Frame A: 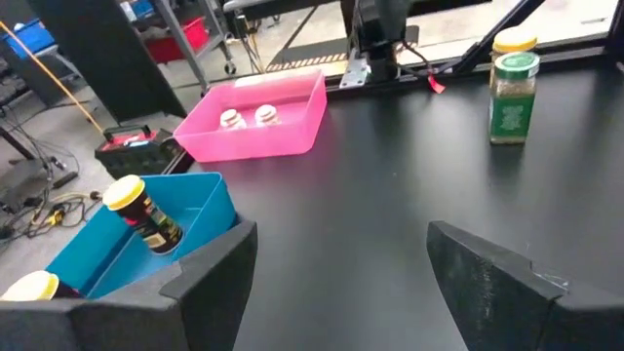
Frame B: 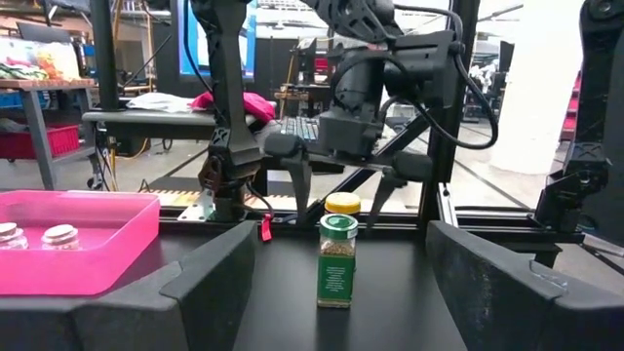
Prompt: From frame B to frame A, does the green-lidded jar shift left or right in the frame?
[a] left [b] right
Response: [b] right

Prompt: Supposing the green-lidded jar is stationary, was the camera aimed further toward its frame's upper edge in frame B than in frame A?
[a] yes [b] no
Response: [a] yes

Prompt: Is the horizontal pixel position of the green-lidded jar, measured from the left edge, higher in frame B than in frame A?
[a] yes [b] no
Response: [b] no

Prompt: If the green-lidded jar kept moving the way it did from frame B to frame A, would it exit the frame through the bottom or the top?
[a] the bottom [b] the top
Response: [b] the top

